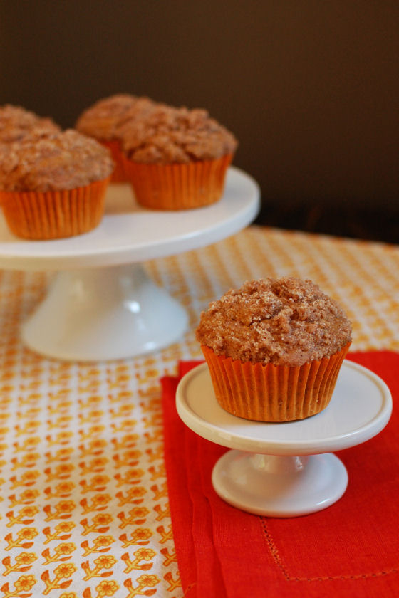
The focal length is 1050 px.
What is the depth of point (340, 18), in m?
0.973
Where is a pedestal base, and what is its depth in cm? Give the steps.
Location: (104, 316)
Endpoints: (23, 324), (182, 309)
Apparent span = sqrt((182 - 23)^2 + (324 - 309)^2) = 160 px
True span: about 11.2 cm
Distance = focal length * true span / apparent span = 1050 * 11.2 / 160 = 73.5 cm
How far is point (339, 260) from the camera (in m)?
0.893
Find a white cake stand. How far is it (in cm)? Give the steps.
Location: (287, 446)
Endpoints: (191, 428), (385, 424)
Apparent span = sqrt((385 - 191)^2 + (428 - 424)^2) = 194 px
True span: about 9.5 cm
Distance = focal length * true span / apparent span = 1050 * 9.5 / 194 = 51.4 cm
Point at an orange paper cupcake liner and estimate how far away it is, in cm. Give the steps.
Location: (273, 386)
Endpoints: (213, 386), (334, 386)
Apparent span = 334 - 213 = 121 px
True span: about 5.7 cm
Distance = focal length * true span / apparent span = 1050 * 5.7 / 121 = 49.5 cm
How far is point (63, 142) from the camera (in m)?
0.665
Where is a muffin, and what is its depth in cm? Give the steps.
Location: (274, 348)
Endpoints: (210, 375), (347, 318)
Apparent span = sqrt((347 - 210)^2 + (375 - 318)^2) = 148 px
True span: about 7.0 cm
Distance = focal length * true span / apparent span = 1050 * 7.0 / 148 = 49.7 cm
